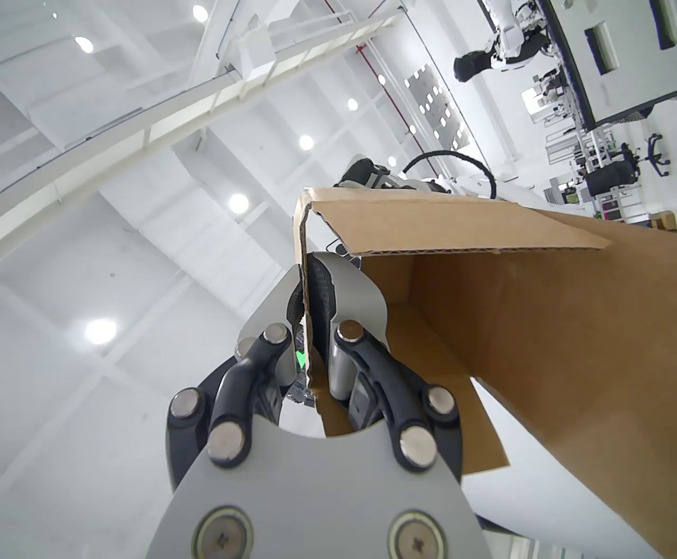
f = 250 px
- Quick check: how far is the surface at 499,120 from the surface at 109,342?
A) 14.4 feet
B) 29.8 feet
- B
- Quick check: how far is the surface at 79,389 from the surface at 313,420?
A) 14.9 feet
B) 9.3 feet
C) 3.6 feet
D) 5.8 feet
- B
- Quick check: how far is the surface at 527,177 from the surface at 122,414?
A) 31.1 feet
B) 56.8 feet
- A
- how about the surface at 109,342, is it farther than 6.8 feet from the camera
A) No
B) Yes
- B
